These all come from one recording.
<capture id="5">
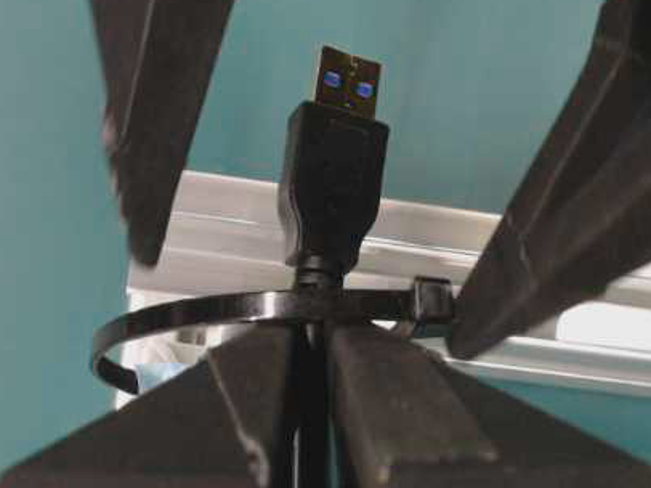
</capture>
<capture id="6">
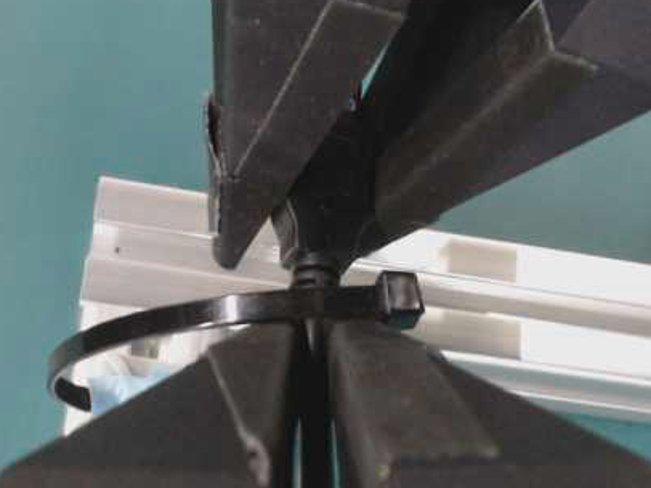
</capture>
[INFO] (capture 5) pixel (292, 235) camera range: 166 mm
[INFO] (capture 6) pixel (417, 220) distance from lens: 145 mm
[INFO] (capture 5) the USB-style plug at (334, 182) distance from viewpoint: 168 mm
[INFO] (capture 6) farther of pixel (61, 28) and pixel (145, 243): pixel (61, 28)
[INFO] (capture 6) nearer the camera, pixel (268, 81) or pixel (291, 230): pixel (268, 81)
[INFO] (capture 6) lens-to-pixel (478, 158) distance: 127 mm
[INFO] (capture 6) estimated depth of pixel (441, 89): 132 mm
